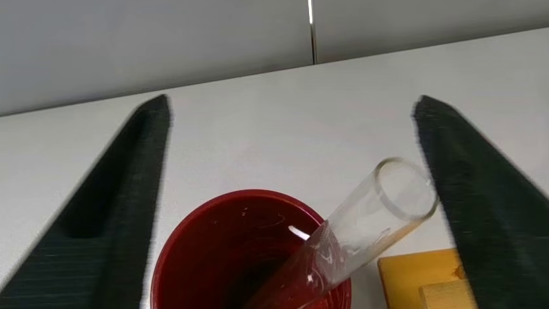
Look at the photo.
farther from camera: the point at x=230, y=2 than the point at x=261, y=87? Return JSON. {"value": false}
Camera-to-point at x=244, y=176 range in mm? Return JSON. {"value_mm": 296}
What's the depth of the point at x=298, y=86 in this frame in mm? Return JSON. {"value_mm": 324}
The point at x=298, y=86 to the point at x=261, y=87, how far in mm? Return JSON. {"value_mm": 29}
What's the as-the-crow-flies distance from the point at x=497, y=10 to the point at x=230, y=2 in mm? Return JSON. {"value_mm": 196}
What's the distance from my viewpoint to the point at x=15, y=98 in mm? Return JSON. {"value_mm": 338}
